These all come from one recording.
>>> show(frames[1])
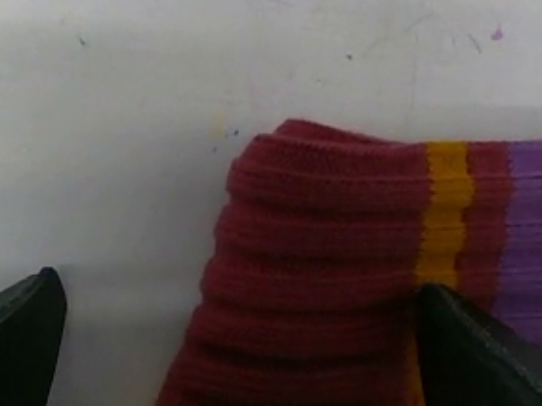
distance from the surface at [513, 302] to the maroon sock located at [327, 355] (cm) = 4.4
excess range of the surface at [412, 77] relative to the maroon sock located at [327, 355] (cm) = 2.4
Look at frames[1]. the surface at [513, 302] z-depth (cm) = 16.4
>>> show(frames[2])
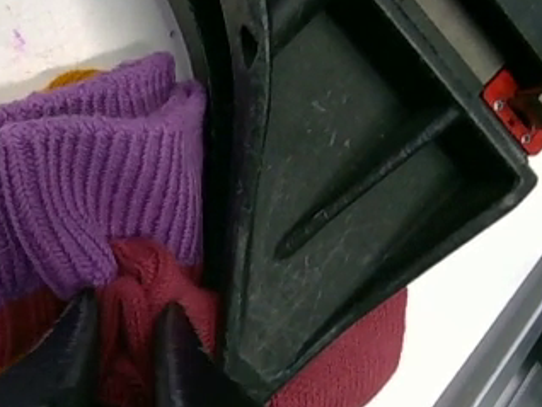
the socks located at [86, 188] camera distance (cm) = 13.7
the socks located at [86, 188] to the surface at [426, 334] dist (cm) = 18.1
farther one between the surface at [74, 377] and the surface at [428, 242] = surface at [428, 242]
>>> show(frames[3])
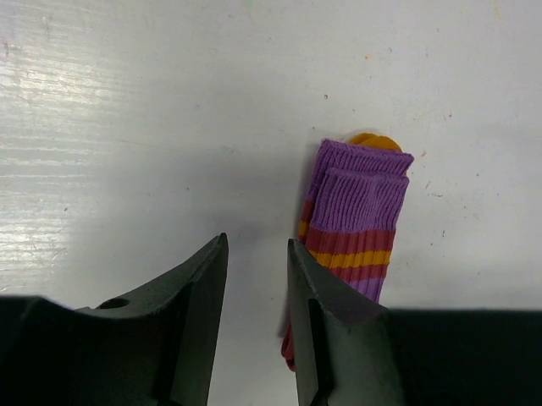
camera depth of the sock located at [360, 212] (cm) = 22.1
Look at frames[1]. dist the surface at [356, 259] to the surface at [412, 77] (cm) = 5.1
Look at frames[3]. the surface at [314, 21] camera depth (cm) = 21.2
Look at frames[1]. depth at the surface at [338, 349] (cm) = 15.4
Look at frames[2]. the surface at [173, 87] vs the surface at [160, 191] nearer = surface at [160, 191]
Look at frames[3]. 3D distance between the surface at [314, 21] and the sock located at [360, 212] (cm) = 12.8
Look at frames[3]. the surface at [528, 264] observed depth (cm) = 36.3
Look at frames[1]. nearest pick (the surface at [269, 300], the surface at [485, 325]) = surface at [485, 325]
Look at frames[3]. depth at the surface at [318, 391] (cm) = 7.0
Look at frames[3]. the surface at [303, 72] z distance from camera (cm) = 21.5
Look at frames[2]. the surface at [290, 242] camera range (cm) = 14.6
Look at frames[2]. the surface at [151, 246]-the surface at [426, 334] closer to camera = surface at [151, 246]
